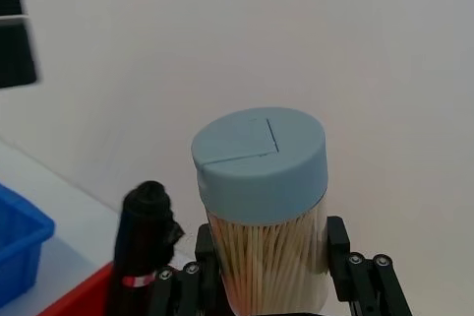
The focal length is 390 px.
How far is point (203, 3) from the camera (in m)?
0.385
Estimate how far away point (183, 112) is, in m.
0.423
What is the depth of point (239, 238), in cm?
12.6
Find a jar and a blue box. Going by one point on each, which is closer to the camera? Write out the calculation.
Jar: pixel (259, 158), depth: about 12.0 cm
Blue box: pixel (12, 228), depth: about 37.2 cm
Compare the depths: 12.0 < 37.2
Closer: jar
